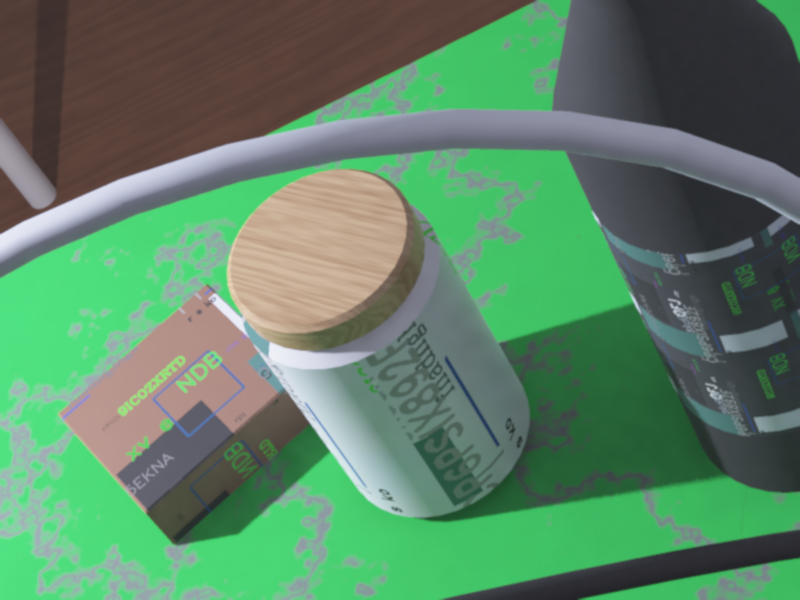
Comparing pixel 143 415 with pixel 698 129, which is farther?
pixel 143 415

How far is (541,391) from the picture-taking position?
83.3 cm

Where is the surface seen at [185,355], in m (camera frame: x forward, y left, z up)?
(0.870, 0.087, -0.023)

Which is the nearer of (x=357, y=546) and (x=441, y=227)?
(x=357, y=546)

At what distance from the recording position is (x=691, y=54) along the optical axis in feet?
1.999

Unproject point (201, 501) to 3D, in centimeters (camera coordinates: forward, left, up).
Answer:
(84.8, 7.9, -8.0)

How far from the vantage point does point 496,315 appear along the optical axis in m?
0.862

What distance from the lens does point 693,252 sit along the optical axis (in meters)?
0.656

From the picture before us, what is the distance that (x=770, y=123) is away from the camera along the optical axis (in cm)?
62.6

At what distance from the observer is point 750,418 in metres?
0.732

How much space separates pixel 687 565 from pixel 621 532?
25.2 centimetres

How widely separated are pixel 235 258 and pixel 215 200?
0.690 feet

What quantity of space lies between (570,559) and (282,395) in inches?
5.35

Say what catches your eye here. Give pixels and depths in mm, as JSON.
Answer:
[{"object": "box", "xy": [186, 414], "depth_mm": 852}]

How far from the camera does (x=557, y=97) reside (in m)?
0.649

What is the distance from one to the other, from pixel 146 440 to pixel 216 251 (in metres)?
0.116

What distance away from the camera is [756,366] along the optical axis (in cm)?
70.4
